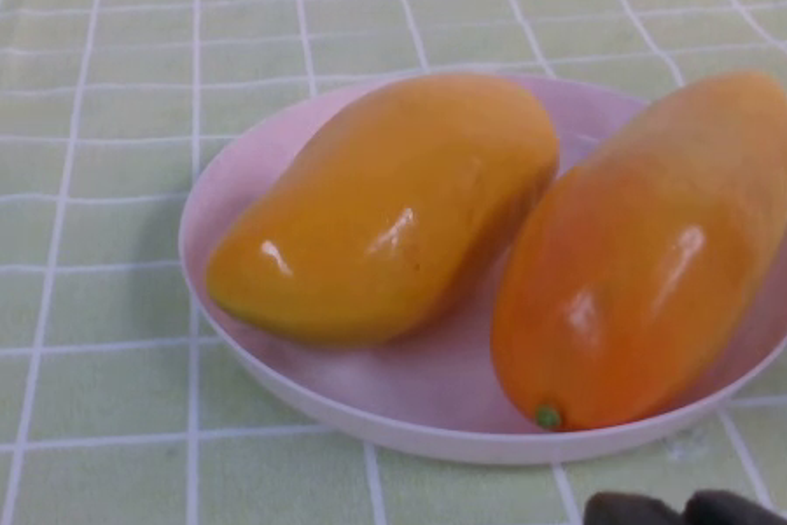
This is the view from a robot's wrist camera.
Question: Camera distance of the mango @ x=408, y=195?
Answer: The camera is 277 millimetres from the mango @ x=408, y=195.

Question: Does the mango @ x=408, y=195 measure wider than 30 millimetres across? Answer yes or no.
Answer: yes

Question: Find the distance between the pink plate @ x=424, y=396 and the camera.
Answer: Estimated at 289 millimetres.

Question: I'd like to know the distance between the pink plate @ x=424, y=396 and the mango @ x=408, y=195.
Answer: The distance is about 55 millimetres.

